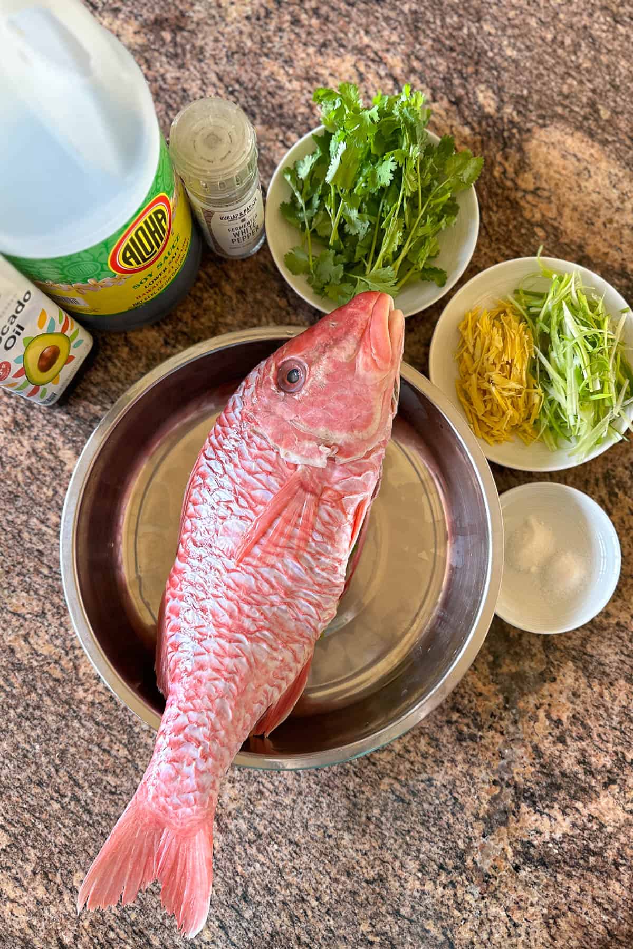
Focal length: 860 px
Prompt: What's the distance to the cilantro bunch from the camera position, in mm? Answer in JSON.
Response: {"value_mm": 501}

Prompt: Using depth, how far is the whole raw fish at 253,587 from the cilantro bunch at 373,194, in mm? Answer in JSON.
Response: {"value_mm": 238}

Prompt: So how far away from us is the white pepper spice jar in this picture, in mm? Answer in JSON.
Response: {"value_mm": 464}

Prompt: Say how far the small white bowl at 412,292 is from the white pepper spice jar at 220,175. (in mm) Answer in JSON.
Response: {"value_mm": 141}

